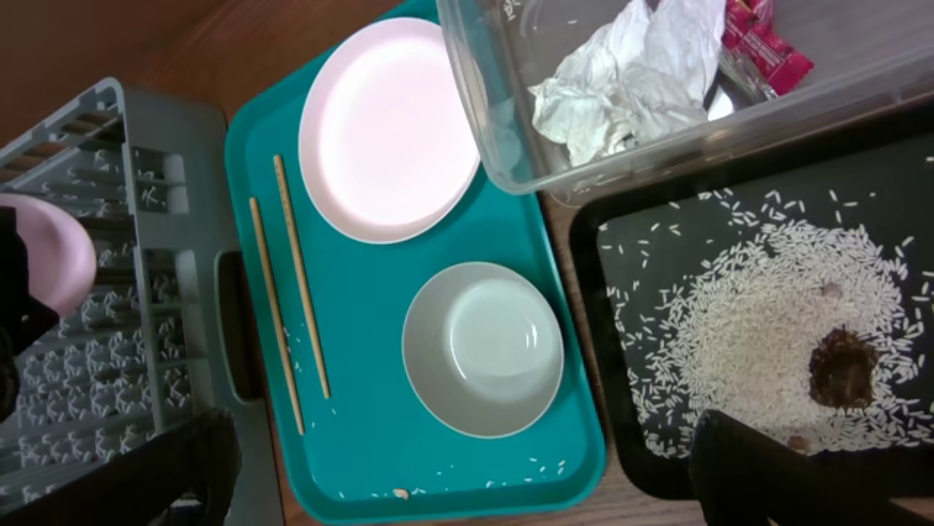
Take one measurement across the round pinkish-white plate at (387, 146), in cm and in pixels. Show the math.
Actual size ~ 18.3 cm
Edges: (351, 37), (412, 236)
Apparent size = sqrt((412 - 351)**2 + (236 - 37)**2) = 208 px
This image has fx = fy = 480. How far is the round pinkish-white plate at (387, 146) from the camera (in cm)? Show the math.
Depth = focal length * actual size / apparent size = 480 * 18.3 / 208 = 42.2 cm
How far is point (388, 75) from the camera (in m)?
0.408
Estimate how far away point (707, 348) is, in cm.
29.7
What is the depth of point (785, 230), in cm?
27.8
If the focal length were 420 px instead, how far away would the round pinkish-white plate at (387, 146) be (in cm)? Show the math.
Depth = focal length * actual size / apparent size = 420 * 18.3 / 208 = 37.0 cm
